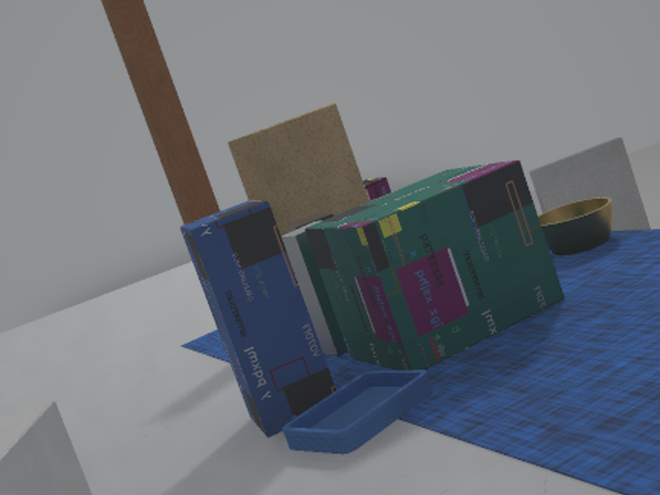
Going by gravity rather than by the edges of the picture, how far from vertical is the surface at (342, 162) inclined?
approximately 0 degrees

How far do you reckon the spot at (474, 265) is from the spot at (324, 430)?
approximately 146 millimetres

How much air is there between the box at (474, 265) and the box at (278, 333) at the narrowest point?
approximately 37 millimetres

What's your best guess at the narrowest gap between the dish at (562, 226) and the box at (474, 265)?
approximately 60 millimetres

